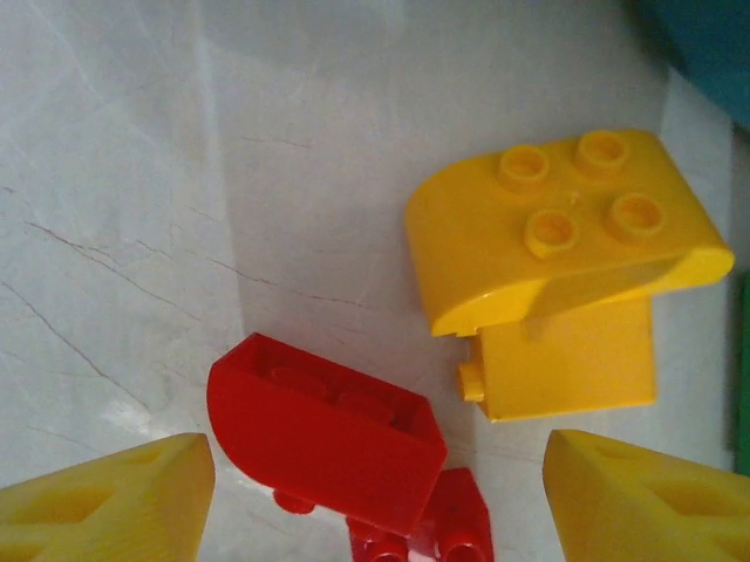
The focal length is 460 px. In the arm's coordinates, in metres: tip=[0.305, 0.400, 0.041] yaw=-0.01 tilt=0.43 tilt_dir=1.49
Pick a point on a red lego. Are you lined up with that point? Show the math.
Red lego: pixel (314, 431)
Where the gripper would land: (376, 456)
Error right in the image: about -0.012 m
Error up in the image: about 0.007 m
Image right, in the arm's axes = (cos(yaw), sin(yaw)) = (cos(-0.01), sin(-0.01)) = (1.000, -0.010)
Image up, in the arm's axes = (-sin(yaw), cos(yaw)) = (0.010, 1.000)
Move = error right * image right + error up * image up = -0.012 * (1.000, -0.010) + 0.007 * (0.010, 1.000) = (-0.012, 0.007) m
New position = tip + move = (0.305, 0.400) + (-0.012, 0.007) = (0.293, 0.407) m
Length of the move = sqrt((-0.012)^2 + 0.007^2) = 0.014 m
Lined up (within 0.02 m)? 0.014 < 0.02, so yes
